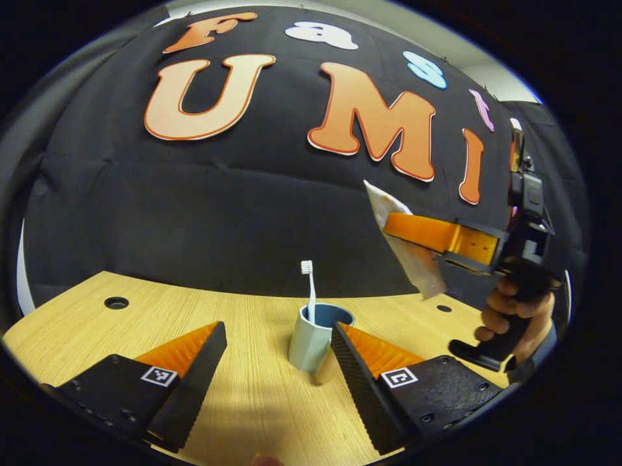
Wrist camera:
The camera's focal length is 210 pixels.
Query: Which is nearest the camera out of pixel <353, 362> and pixel <160, 242>? Answer in a sentence.
Result: It's pixel <353, 362>.
Query: Say how far pixel <160, 242> is from pixel <393, 155>. Tell me briefly.
Result: About 62.0 centimetres apart.
Query: Guess how far pixel <393, 155> is from the lens. Answer in a sentence.
Result: The camera is 46.5 centimetres from pixel <393, 155>.
Query: Is pixel <204, 306> nearer to the camera than pixel <265, 284>, or the other way round? Tell me briefly.
Result: Pixel <204, 306>.
Query: So how far away from us is pixel <219, 268> in this picture? Tell me briefly.
Result: 44.7 centimetres from the camera.
